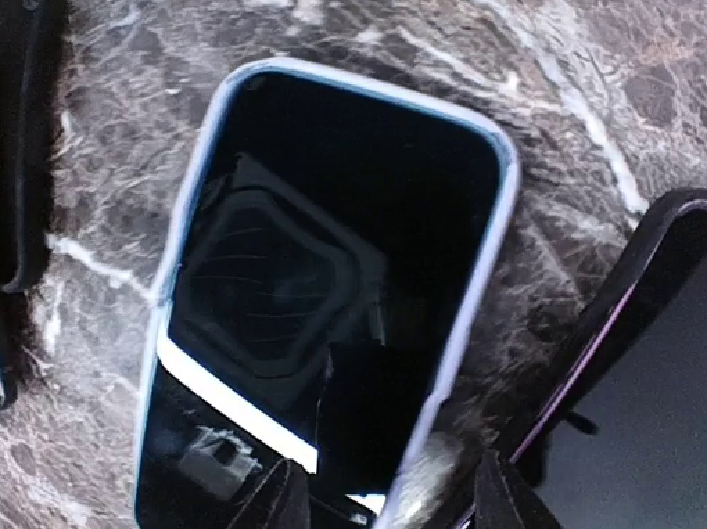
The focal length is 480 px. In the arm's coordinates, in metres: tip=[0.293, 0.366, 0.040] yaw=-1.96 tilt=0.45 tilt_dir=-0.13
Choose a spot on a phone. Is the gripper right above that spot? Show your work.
Phone: at (344, 208)
Where the gripper would land: (400, 454)
Gap right in the image ≈ -0.012 m
Gap up in the image ≈ 0.059 m
Image right, in the arm's axes = (cos(yaw), sin(yaw)) = (cos(-1.96), sin(-1.96)) = (-0.379, -0.925)
Image up, in the arm's axes = (-sin(yaw), cos(yaw)) = (0.925, -0.379)
Move = gap right * image right + gap up * image up = -0.012 * (-0.379, -0.925) + 0.059 * (0.925, -0.379) = (0.059, -0.011) m
New position = tip + move = (0.293, 0.366) + (0.059, -0.011) = (0.352, 0.355) m
Length of the move = sqrt(0.059^2 + (-0.011)^2) = 0.060 m
Lined up (within 0.02 m)? 0.060 >= 0.02, so no
